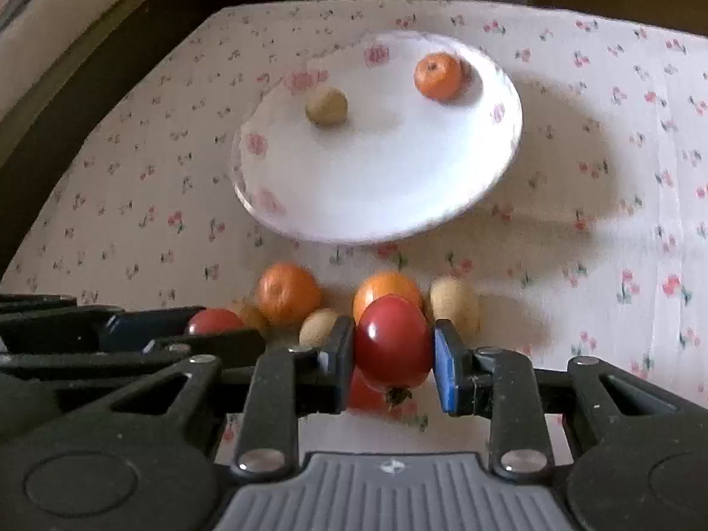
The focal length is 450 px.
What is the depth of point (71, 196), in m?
0.325
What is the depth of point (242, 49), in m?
0.410
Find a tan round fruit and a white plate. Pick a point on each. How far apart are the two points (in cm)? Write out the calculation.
Tan round fruit: at (452, 299), depth: about 20.6 cm
White plate: at (409, 161), depth: about 28.1 cm
Difference across the image: about 7.7 cm
Depth difference = 28.1 - 20.6 = 7.5 cm
Total distance = sqrt(difference across the image^2 + depth difference^2) = sqrt(7.7^2 + 7.5^2) = 10.7 cm
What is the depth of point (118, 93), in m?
0.403
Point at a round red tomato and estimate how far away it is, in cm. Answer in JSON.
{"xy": [392, 334], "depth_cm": 13.2}
